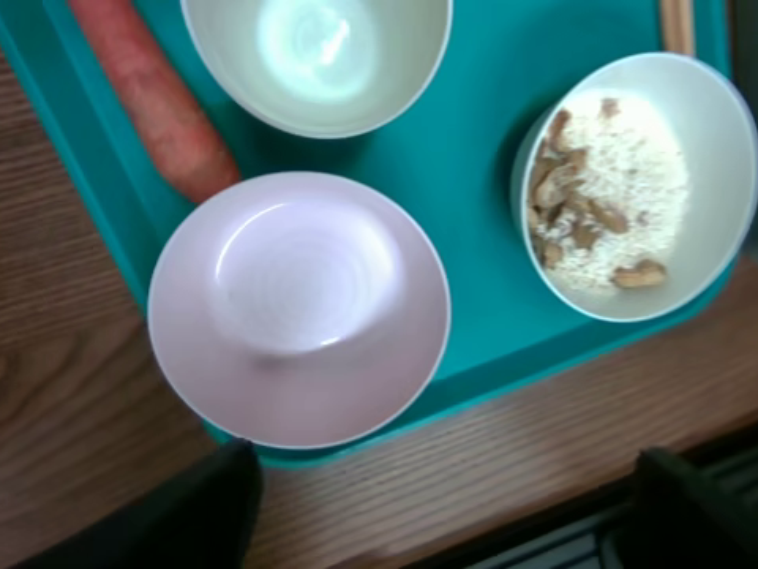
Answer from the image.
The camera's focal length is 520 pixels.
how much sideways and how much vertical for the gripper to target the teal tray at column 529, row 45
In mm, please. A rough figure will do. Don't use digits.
Forty millimetres right and sixty-eight millimetres up

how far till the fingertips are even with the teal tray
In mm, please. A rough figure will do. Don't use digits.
Two hundred three millimetres

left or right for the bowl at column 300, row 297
Left

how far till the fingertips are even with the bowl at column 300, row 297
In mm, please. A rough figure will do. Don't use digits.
One hundred fifty-four millimetres

